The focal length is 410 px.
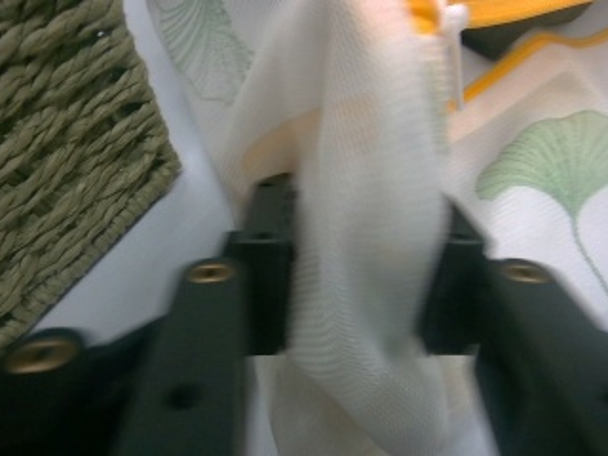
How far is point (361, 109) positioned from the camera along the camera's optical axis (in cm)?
8.2

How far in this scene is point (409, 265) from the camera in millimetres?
81

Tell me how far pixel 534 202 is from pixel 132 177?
12.8 cm

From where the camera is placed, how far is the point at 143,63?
0.10m

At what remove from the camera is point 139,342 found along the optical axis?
0.07 metres

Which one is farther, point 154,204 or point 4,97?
point 154,204

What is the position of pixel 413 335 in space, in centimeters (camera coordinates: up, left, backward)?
(-2.3, -2.3, -8.7)

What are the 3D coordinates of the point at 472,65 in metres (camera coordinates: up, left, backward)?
(0.066, -0.068, -0.164)

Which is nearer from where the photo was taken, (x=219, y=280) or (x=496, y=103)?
(x=219, y=280)

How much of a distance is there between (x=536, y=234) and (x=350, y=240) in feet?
0.27

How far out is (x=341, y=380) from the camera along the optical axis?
0.09 metres

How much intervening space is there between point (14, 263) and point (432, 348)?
0.313ft

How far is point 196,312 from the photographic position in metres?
0.07

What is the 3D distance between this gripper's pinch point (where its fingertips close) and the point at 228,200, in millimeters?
41

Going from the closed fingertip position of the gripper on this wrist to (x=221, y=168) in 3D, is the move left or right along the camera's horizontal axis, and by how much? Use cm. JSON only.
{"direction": "left", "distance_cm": 3.6}

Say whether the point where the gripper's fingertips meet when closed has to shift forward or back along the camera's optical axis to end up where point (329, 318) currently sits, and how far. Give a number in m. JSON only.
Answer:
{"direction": "back", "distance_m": 0.024}

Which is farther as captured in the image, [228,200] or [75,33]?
[228,200]

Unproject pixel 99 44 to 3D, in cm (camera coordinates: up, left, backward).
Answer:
(3.8, 4.2, -8.6)

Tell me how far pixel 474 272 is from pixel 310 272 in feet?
0.11

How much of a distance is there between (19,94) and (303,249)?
0.06m

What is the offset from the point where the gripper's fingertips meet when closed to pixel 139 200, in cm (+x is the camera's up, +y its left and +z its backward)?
(0.3, 5.7, -1.5)

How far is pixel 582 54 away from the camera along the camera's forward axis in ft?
0.56

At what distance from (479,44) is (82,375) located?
0.18 m

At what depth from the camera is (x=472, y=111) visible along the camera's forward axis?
0.15m

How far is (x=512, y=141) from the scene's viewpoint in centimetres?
14.6
